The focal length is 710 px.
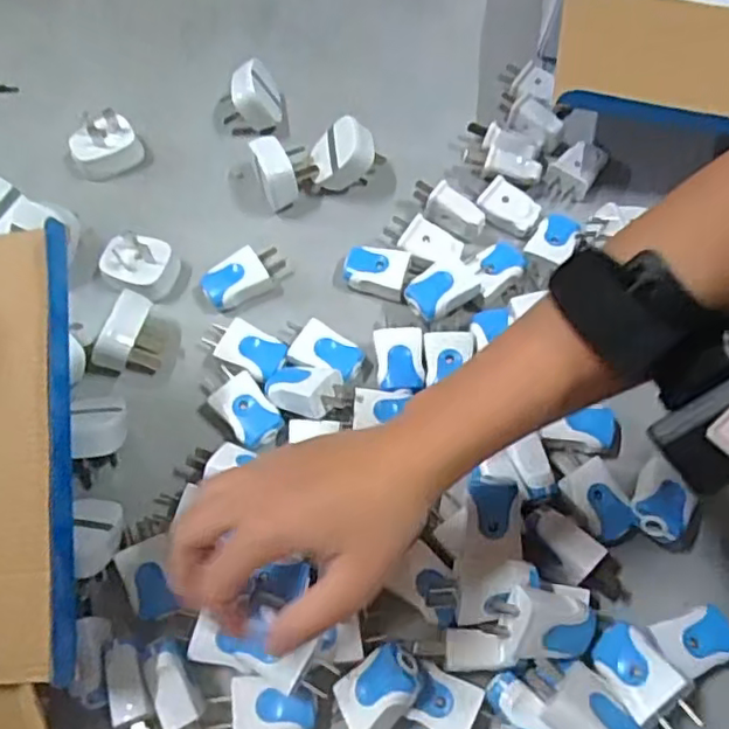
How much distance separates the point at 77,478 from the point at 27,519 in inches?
4.09

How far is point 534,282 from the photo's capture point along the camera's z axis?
0.488 metres

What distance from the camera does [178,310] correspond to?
1.605 ft

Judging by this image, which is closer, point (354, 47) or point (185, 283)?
point (185, 283)

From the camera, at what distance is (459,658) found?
0.361 metres

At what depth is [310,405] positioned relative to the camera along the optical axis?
0.423 m

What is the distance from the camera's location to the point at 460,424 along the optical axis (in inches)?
11.16

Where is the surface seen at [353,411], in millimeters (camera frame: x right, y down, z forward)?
(-7, 29, 438)

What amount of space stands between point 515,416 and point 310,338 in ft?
0.670

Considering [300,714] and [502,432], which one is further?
[300,714]

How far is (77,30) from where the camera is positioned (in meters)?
0.581

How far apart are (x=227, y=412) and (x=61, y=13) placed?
39.8 cm

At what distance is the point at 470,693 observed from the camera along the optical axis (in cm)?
36.3

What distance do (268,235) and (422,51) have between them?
25.1cm

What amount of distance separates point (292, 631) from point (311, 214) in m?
0.312

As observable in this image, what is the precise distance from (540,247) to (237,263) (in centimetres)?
20.5

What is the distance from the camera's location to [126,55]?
0.575 meters

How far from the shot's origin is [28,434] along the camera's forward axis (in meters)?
0.336

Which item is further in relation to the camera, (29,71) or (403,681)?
(29,71)

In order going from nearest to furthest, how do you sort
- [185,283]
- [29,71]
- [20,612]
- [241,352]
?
[20,612] < [241,352] < [185,283] < [29,71]

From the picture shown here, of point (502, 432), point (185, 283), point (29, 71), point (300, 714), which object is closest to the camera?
point (502, 432)

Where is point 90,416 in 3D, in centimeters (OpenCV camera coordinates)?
(-15.9, 3.0, 41.0)

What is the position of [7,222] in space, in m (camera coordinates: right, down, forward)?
(-0.239, -0.095, 0.473)
